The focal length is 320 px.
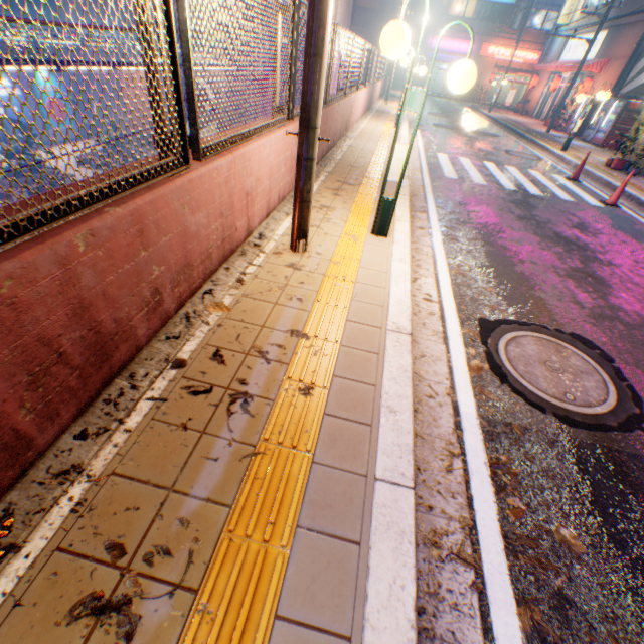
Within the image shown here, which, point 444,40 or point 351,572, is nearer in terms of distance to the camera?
point 351,572

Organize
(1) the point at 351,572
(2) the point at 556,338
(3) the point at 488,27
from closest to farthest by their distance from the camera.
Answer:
(1) the point at 351,572, (2) the point at 556,338, (3) the point at 488,27

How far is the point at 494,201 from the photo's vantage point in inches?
288

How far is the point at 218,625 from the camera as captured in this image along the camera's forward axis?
1295 millimetres

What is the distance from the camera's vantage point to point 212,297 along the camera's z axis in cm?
292

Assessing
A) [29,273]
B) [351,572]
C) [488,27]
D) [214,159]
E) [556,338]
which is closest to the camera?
[29,273]

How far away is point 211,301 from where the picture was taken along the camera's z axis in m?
2.88

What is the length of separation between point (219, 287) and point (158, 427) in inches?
58.1

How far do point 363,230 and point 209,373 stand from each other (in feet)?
10.3

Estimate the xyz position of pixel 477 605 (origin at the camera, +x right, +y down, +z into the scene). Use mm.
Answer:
(784, 1429, 1624)

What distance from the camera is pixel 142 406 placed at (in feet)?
6.61

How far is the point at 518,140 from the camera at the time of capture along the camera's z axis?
16.6 metres

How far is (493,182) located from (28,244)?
395 inches

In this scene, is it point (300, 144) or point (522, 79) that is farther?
point (522, 79)

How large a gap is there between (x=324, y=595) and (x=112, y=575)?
92cm

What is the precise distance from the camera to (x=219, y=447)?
1.87m

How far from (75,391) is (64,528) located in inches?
26.3

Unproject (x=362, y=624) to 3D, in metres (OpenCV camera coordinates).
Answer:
(0.17, 1.28, 1.36)

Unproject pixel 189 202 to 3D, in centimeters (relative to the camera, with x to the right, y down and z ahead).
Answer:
(-101, -91, 246)

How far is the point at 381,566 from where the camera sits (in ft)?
5.02

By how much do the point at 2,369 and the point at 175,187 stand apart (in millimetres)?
1480

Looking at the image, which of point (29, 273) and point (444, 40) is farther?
point (444, 40)

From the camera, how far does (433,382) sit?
2752mm
